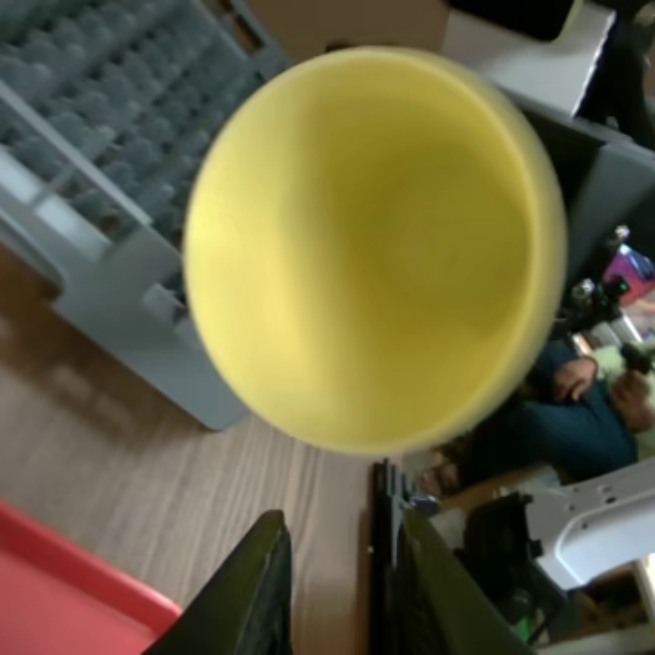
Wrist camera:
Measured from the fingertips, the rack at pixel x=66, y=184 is 0.332 m away.
